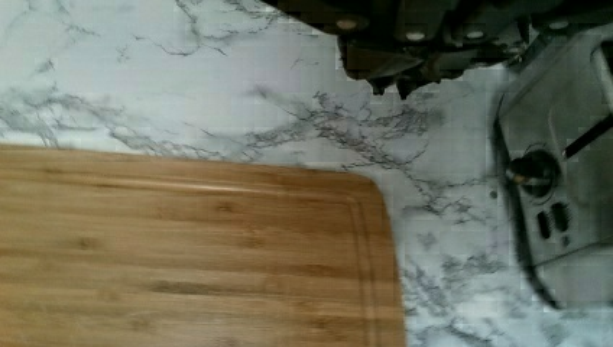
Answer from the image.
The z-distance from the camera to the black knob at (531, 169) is 27.3 cm.
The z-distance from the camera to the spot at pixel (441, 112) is 35.8 cm.
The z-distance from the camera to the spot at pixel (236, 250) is 27.5 cm.
